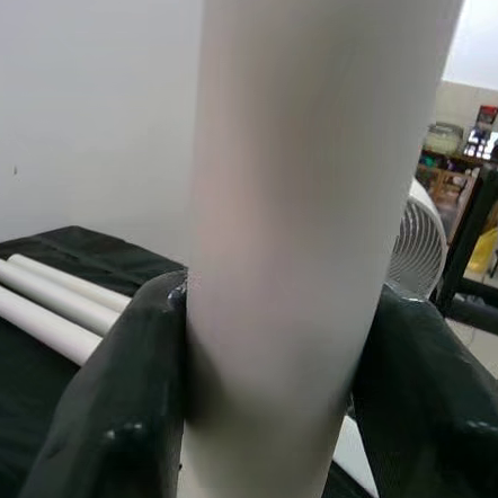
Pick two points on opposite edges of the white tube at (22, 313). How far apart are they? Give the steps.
Actual size ≈ 3.3 cm
Edges: (17, 325), (29, 301)
Size in pixels = √((29 - 17)² + (325 - 301)²) = 27 px
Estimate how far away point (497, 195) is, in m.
0.829
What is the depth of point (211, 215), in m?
0.062
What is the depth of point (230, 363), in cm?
6.8
